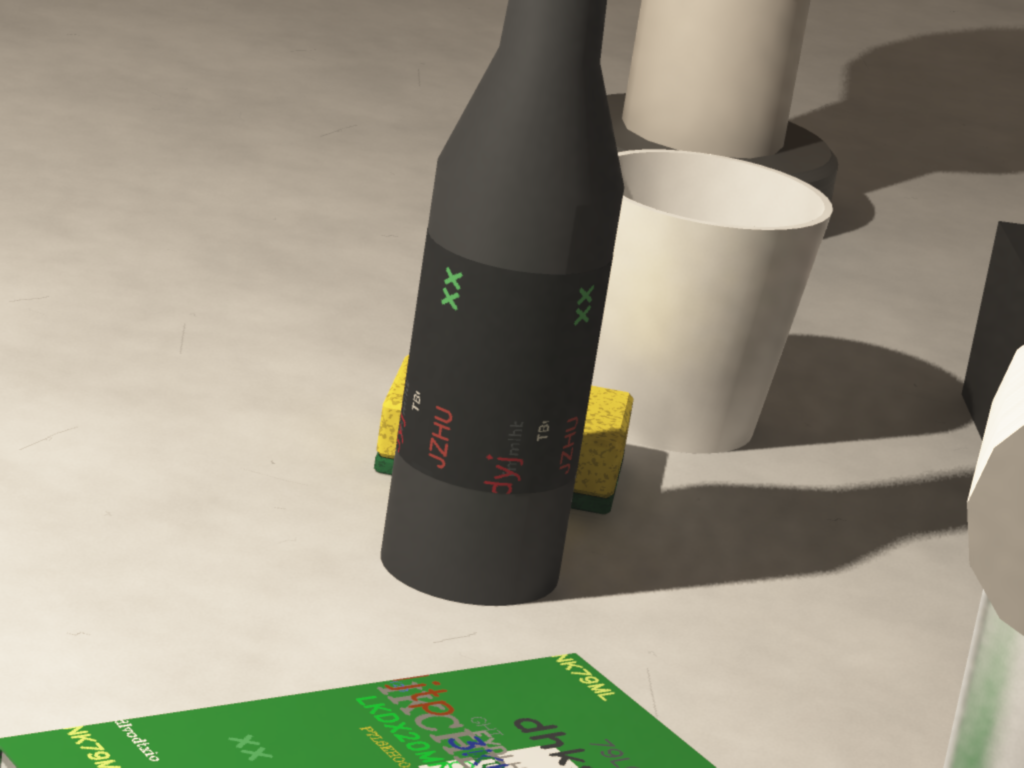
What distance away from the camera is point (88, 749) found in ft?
2.768

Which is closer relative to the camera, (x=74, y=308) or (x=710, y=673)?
(x=710, y=673)

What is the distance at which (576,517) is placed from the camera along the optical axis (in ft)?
3.522

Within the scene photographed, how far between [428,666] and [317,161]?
1.681 feet

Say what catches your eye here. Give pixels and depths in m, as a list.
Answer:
- cup (704, 293): 1.113 m

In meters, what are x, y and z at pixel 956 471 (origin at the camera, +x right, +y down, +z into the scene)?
(0.169, 0.033, 1.169)

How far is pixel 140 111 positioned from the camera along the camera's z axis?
1.451 meters

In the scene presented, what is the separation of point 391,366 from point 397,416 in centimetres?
11.1

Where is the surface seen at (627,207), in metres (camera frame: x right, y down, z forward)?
(0.042, -0.064, 1.112)

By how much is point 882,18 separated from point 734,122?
494 mm

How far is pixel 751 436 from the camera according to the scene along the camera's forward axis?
116.6cm

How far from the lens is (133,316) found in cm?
119.4

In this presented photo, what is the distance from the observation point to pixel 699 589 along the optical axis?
1.031 metres

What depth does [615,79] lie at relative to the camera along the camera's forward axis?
1634 mm

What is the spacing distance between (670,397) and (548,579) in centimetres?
14.9

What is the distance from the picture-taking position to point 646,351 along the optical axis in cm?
113.0

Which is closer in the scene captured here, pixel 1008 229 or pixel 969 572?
pixel 969 572

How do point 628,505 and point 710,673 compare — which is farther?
point 628,505
